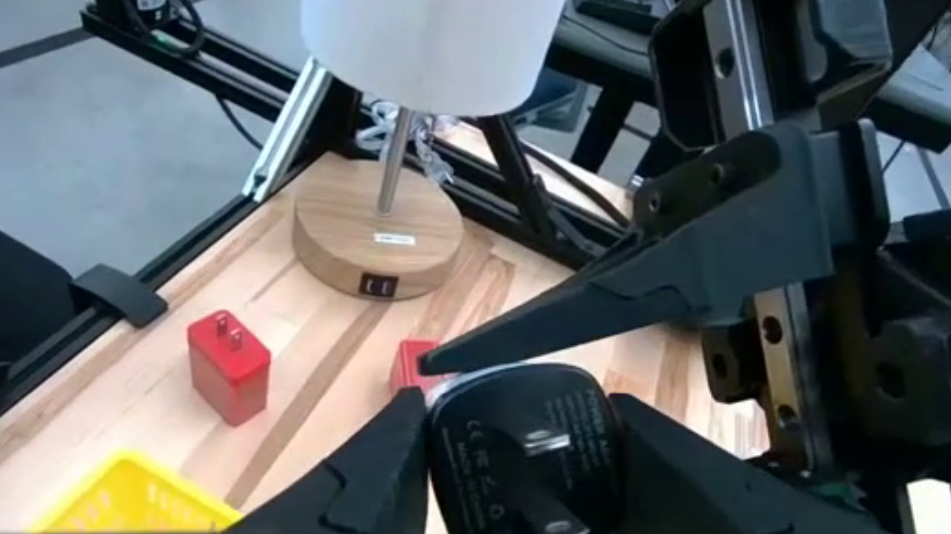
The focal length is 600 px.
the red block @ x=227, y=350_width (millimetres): 66
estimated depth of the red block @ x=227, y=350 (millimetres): 341
